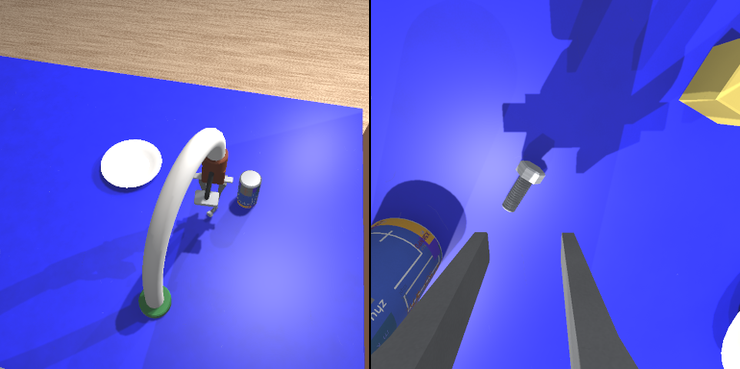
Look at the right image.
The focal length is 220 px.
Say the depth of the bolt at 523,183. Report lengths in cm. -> 16.3
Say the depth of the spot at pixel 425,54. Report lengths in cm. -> 14.2
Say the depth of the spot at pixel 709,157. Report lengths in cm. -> 18.3
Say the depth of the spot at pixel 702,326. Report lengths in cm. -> 25.3
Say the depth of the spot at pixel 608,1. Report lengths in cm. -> 14.1
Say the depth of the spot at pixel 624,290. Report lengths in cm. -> 22.6
